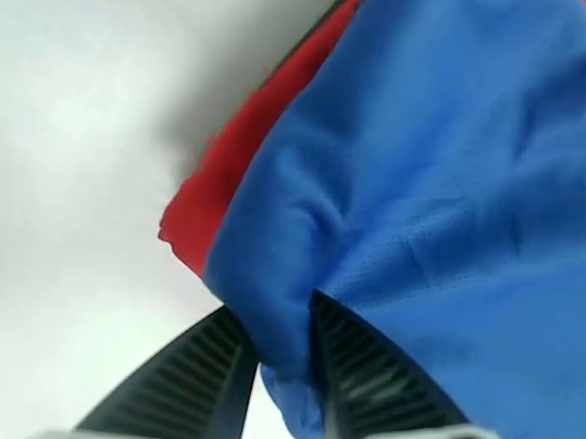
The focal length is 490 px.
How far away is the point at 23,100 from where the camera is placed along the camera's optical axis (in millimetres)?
171

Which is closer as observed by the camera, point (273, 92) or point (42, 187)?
point (273, 92)

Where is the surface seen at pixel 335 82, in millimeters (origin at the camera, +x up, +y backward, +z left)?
(37, -132, -11)

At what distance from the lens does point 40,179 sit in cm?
18.0

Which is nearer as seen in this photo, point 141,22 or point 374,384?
point 374,384

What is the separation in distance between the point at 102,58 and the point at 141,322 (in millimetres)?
100

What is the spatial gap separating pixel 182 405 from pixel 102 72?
12.2 cm

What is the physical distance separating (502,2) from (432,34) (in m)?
0.025

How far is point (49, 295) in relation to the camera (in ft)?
0.641

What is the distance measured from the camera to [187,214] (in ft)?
0.491

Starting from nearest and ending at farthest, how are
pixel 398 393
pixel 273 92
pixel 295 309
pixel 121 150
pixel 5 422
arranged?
1. pixel 398 393
2. pixel 295 309
3. pixel 273 92
4. pixel 121 150
5. pixel 5 422

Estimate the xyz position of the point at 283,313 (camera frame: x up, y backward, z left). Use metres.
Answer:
(-0.023, -0.118, 0.002)

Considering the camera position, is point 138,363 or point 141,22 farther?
point 138,363

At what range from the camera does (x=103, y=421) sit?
84mm

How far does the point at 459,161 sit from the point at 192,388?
4.15 inches

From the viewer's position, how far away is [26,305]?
19.7 cm

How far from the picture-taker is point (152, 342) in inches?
8.00

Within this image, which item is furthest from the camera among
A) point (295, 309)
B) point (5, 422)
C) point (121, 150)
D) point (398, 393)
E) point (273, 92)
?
point (5, 422)

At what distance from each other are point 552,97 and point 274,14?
92mm

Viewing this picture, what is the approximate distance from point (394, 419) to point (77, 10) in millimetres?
154

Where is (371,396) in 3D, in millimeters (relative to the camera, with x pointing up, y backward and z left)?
(-33, -90, -14)

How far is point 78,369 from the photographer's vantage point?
0.679 ft

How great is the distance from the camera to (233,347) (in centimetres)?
10.6
